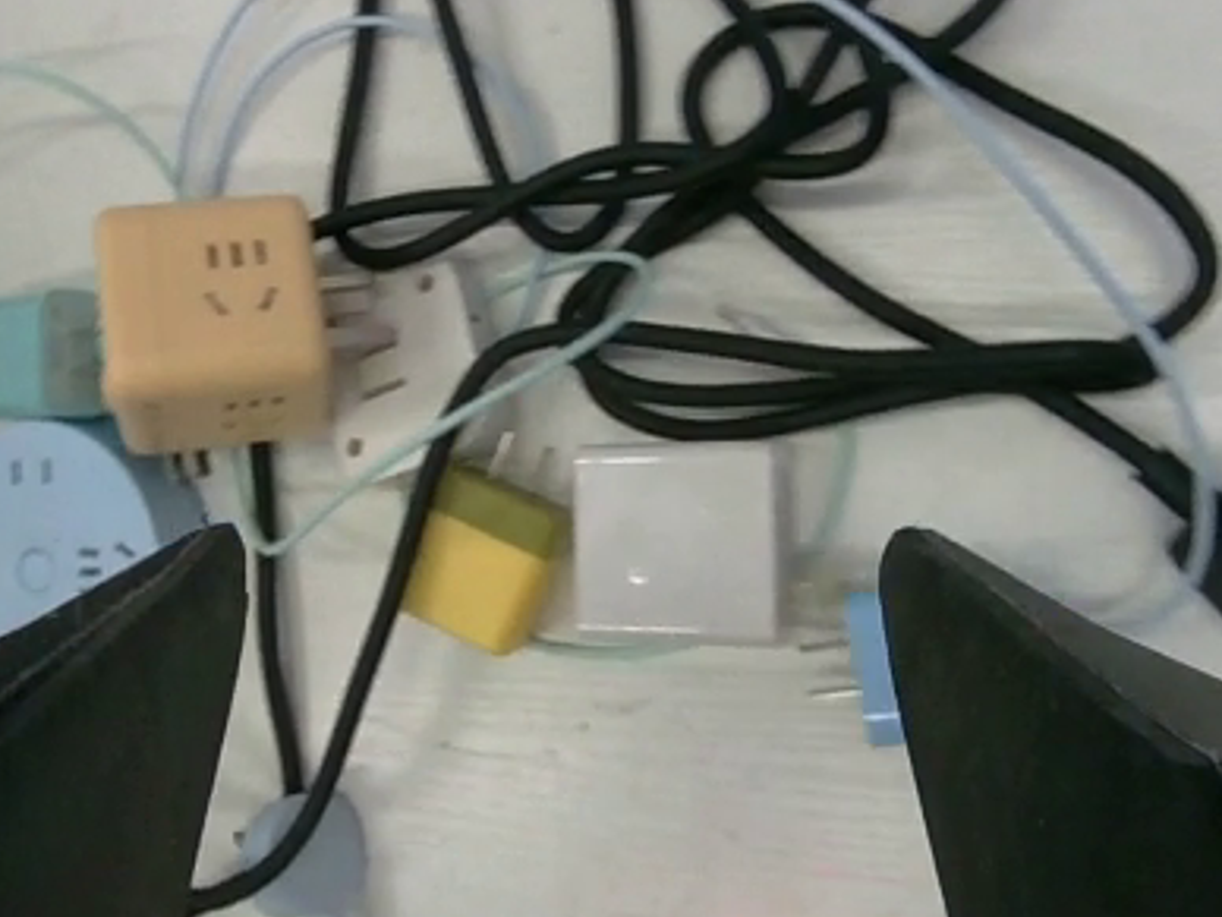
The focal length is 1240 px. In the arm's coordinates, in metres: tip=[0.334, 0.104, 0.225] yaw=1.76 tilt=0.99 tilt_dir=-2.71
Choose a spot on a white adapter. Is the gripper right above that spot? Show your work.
White adapter: at (681, 543)
Where the gripper would land: (825, 523)
Gap right in the image ≈ -0.033 m
Gap up in the image ≈ -0.005 m
Image right, in the arm's axes = (cos(yaw), sin(yaw)) = (cos(1.76), sin(1.76)) = (-0.188, 0.982)
Image up, in the arm's axes = (-sin(yaw), cos(yaw)) = (-0.982, -0.188)
Move = gap right × image right + gap up × image up = -0.033 × (-0.188, 0.982) + (-0.005) × (-0.982, -0.188) = (0.011, -0.031) m
Target = tip + move = (0.334, 0.104) + (0.011, -0.031) = (0.345, 0.073) m
Distance to move = √(0.011² + (-0.031)²) = 0.033 m
Lined up (within 0.02 m)? 0.033 ≥ 0.02, so no
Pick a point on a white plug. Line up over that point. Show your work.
White plug: at (398, 335)
Where the gripper would land: (825, 523)
Gap right in the image ≈ -0.122 m
Gap up in the image ≈ 0.055 m
Image right, in the arm's axes = (cos(yaw), sin(yaw)) = (cos(1.76), sin(1.76)) = (-0.188, 0.982)
Image up, in the arm's axes = (-sin(yaw), cos(yaw)) = (-0.982, -0.188)
Move = gap right × image right + gap up × image up = -0.122 × (-0.188, 0.982) + 0.055 × (-0.982, -0.188) = (-0.031, -0.130) m
Target = tip + move = (0.334, 0.104) + (-0.031, -0.130) = (0.303, -0.026) m
Distance to move = √((-0.031)² + (-0.130)²) = 0.134 m
Lined up before moving (within 0.02 m)? 0.134 ≥ 0.02, so no
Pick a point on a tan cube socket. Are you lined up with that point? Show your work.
Tan cube socket: at (209, 322)
Where the gripper would land: (825, 523)
Gap right in the image ≈ -0.148 m
Gap up in the image ≈ 0.053 m
Image right, in the arm's axes = (cos(yaw), sin(yaw)) = (cos(1.76), sin(1.76)) = (-0.188, 0.982)
Image up, in the arm's axes = (-sin(yaw), cos(yaw)) = (-0.982, -0.188)
Move = gap right × image right + gap up × image up = -0.148 × (-0.188, 0.982) + 0.053 × (-0.982, -0.188) = (-0.024, -0.155) m
Target = tip + move = (0.334, 0.104) + (-0.024, -0.155) = (0.310, -0.051) m
Distance to move = √((-0.024)² + (-0.155)²) = 0.157 m
Lined up (within 0.02 m)? 0.157 ≥ 0.02, so no
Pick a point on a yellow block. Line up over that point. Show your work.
Yellow block: at (483, 568)
Where the gripper would land: (825, 523)
Gap right in the image ≈ -0.091 m
Gap up in the image ≈ -0.013 m
Image right, in the arm's axes = (cos(yaw), sin(yaw)) = (cos(1.76), sin(1.76)) = (-0.188, 0.982)
Image up, in the arm's axes = (-sin(yaw), cos(yaw)) = (-0.982, -0.188)
Move = gap right × image right + gap up × image up = -0.091 × (-0.188, 0.982) + (-0.013) × (-0.982, -0.188) = (0.030, -0.087) m
Target = tip + move = (0.334, 0.104) + (0.030, -0.087) = (0.364, 0.017) m
Distance to move = √(0.030² + (-0.087)²) = 0.092 m
Lined up before moving (within 0.02 m)? 0.092 ≥ 0.02, so no
